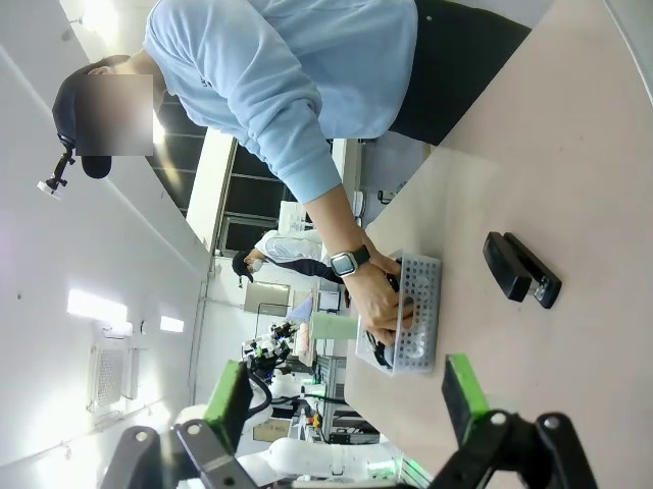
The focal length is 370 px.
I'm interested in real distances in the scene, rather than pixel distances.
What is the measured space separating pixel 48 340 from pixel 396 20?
2572 mm

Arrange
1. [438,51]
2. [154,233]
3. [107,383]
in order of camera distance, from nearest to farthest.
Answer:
[438,51] < [107,383] < [154,233]

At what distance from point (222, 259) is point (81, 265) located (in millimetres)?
3222

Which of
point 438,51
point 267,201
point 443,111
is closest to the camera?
point 438,51

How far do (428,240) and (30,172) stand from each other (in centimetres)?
224.7

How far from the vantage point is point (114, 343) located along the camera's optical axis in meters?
2.82

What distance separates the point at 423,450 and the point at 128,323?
128.88 inches

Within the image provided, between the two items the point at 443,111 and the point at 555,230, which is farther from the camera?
the point at 443,111

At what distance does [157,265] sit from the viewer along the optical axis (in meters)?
3.79

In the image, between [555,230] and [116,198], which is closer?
[555,230]

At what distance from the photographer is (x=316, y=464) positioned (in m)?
0.96

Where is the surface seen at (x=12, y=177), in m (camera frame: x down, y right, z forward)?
(-0.429, -1.783, 1.520)

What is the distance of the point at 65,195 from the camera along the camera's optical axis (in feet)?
6.78

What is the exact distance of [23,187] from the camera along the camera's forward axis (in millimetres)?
1628

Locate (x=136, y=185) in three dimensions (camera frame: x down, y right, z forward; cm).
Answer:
(-62.9, -178.2, 310.8)

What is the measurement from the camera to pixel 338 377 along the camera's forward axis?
245.9cm

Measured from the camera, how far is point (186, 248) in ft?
15.32

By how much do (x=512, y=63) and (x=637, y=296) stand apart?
13.95 inches

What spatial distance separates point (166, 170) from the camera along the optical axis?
232.15 inches

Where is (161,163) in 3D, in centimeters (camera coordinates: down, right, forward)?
(-157.0, -288.9, 590.9)

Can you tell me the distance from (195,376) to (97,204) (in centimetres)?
346.7

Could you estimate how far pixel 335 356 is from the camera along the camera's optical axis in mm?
2633

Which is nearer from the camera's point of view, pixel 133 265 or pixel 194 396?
pixel 133 265
